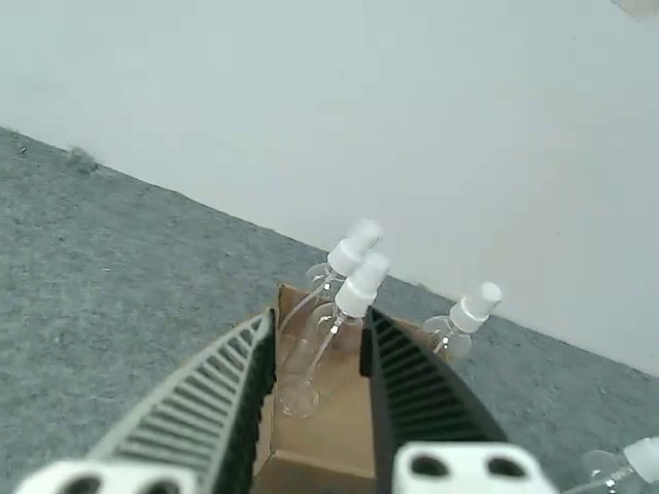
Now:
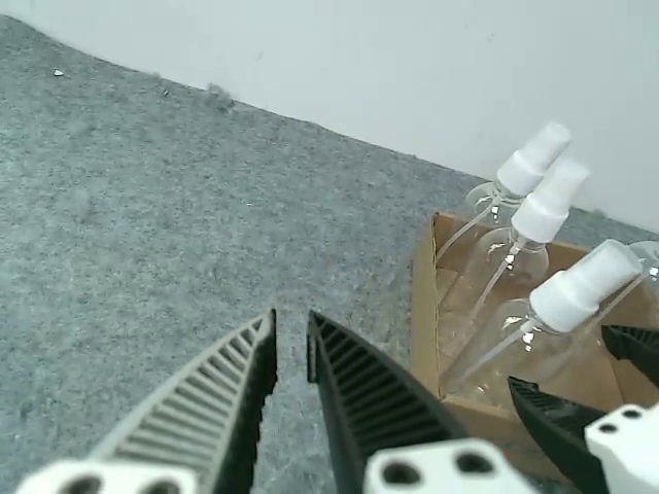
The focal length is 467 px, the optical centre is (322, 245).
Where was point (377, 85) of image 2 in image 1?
[240, 165]
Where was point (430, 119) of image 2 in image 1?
[287, 199]
